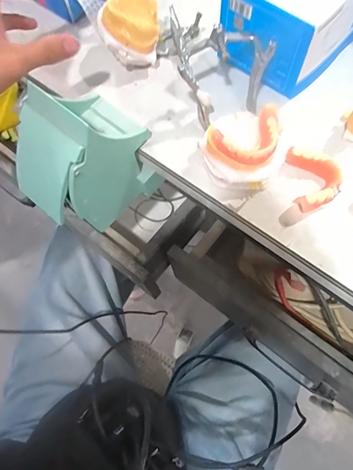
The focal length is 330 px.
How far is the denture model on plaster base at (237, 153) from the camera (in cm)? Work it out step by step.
Edge pixels: (244, 111), (244, 190)
Actual size ≈ 7.4 cm
Size in the image = 190 − 111 = 79 px
Distance = focal length × actual size ÷ size in the image = 330 × 7.4 ÷ 79 = 30.9 cm
